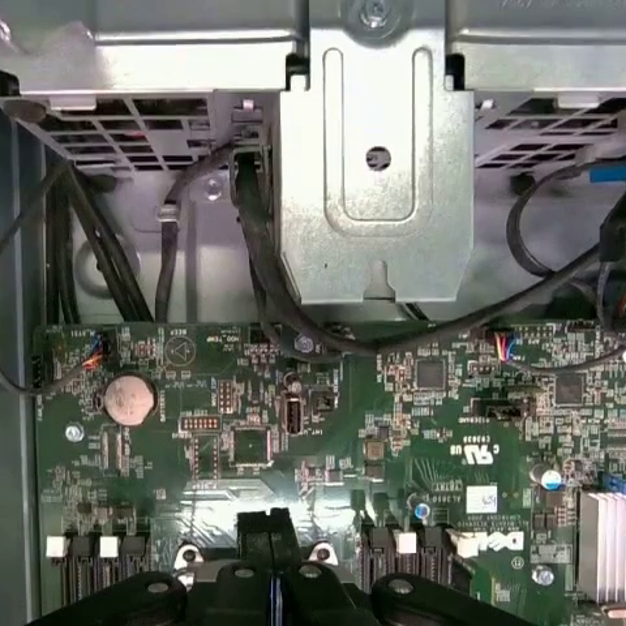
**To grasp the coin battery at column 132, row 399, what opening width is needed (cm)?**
Probably around 2 centimeters.

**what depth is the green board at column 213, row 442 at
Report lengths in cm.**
Depth: 21 centimeters.

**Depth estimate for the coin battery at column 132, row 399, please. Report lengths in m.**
About 0.21 meters from the camera.

